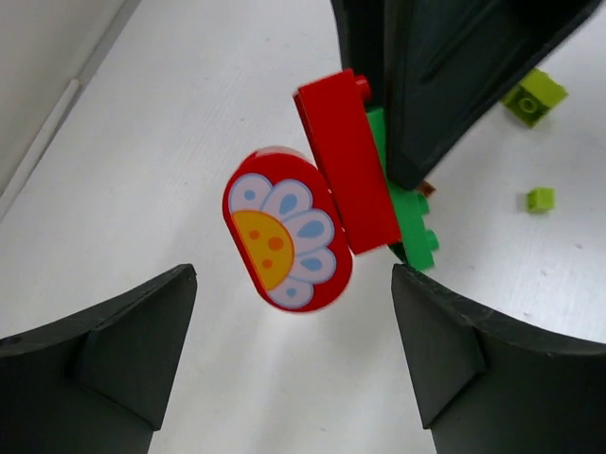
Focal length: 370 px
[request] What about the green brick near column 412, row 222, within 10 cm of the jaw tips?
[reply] yep
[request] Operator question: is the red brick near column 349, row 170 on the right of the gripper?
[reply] yep
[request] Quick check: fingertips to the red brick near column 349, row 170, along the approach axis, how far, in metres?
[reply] 0.017 m
